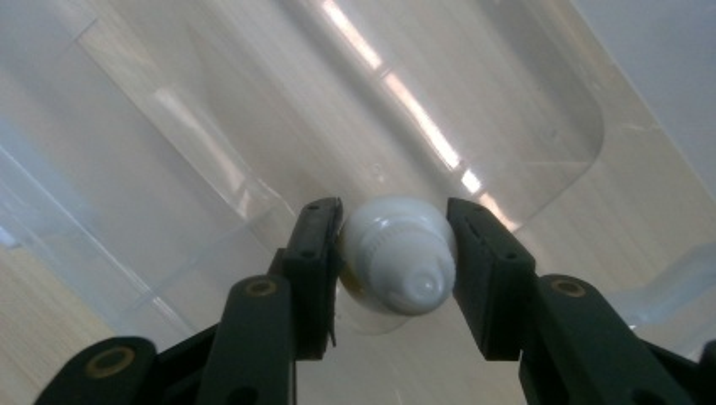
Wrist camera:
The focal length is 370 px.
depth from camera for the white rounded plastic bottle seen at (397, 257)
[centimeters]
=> approximately 7.9 centimeters
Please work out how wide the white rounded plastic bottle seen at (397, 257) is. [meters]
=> approximately 0.027 meters
